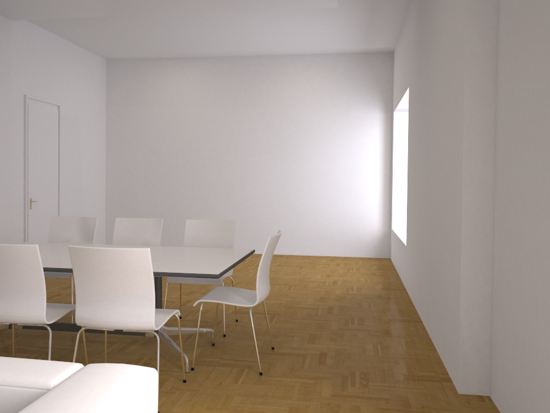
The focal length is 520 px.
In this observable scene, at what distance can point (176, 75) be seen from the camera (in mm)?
9357

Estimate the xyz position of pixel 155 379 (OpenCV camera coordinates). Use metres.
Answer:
(-0.28, 0.40, 1.23)

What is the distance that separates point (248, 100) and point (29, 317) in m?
6.74

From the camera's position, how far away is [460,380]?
3254mm

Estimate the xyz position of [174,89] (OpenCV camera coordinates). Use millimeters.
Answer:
(-1829, -2123, 9379)

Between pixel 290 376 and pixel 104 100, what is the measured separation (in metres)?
7.49

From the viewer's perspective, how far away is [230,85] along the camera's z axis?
30.2ft

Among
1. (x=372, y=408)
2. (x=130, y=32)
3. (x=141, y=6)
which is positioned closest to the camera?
(x=372, y=408)

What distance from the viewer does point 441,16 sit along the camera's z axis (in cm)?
400

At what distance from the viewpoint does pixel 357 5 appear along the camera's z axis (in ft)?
21.2

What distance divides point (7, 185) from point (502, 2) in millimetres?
6045

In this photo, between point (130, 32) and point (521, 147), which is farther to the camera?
point (130, 32)

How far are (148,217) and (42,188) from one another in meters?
2.27

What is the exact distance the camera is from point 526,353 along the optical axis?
8.44 ft

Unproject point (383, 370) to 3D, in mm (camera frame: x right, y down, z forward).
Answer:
(745, 1128, 3642)

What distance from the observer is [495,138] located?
10.3 ft

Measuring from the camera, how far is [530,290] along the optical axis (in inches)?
99.1

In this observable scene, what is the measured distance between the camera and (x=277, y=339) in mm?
4303

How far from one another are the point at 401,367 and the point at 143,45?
269 inches

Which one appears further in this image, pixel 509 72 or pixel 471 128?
pixel 471 128

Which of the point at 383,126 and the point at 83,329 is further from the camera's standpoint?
the point at 383,126

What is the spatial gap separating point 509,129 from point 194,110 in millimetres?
7157

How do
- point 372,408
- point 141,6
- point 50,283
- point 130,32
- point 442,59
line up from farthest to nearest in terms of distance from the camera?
point 130,32 > point 50,283 > point 141,6 > point 442,59 > point 372,408
